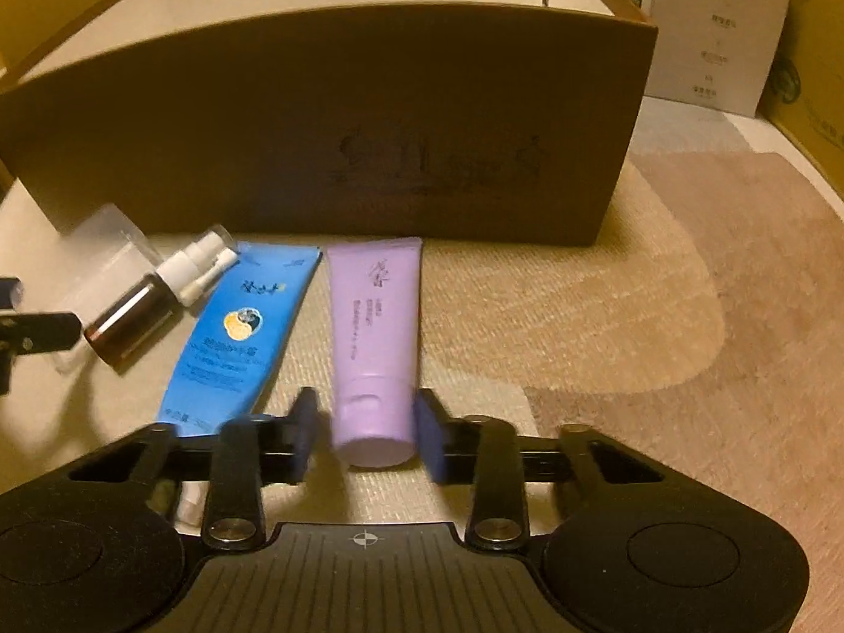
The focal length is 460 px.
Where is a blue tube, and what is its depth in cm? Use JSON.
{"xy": [225, 364], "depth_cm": 17.9}
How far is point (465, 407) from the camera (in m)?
0.170
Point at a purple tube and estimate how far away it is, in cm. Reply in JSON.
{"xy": [373, 277], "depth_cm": 19.2}
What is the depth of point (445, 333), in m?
0.190
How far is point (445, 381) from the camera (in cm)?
17.7
